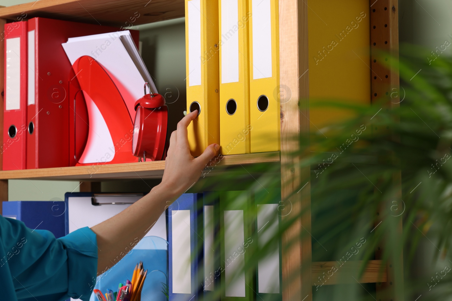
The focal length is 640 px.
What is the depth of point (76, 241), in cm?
106.1
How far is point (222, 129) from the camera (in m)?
1.101
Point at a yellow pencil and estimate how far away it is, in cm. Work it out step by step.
Position in the image: (135, 279)
Edge pixels: (130, 299), (140, 261)
Span in pixels = √((140 - 130)² + (299 - 261)²) = 39 px
Actual span ≈ 8.0 cm
Depth = focal length × actual span / span in pixels = 640 × 8.0 / 39 = 131.3 cm
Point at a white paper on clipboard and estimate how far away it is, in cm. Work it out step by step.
Position in the image: (106, 212)
Edge pixels: (66, 208), (165, 220)
Span in pixels = √((165 - 66)² + (220 - 208)²) = 100 px
Actual span ≈ 22.3 cm
Depth = focal length × actual span / span in pixels = 640 × 22.3 / 100 = 142.7 cm
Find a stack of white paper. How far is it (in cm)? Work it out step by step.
Position in the image: (123, 78)
Edge pixels: (104, 161), (115, 32)
Span in pixels = √((115 - 104)² + (161 - 32)²) = 129 px
Actual span ≈ 27.3 cm
Depth = focal length × actual span / span in pixels = 640 × 27.3 / 129 = 135.4 cm
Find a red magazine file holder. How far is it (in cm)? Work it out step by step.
Position in the image: (106, 107)
Edge pixels: (84, 55), (110, 163)
Span in pixels = √((110 - 84)² + (163 - 55)²) = 111 px
Actual span ≈ 24.1 cm
Depth = focal length × actual span / span in pixels = 640 × 24.1 / 111 = 139.0 cm
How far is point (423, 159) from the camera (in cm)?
65.9
